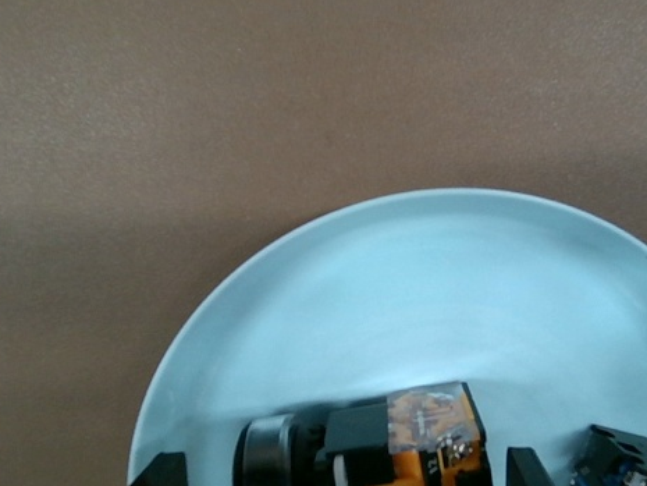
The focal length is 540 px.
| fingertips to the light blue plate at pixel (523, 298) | 73 mm |
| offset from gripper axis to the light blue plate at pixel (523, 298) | 53 mm to the right / 49 mm up |
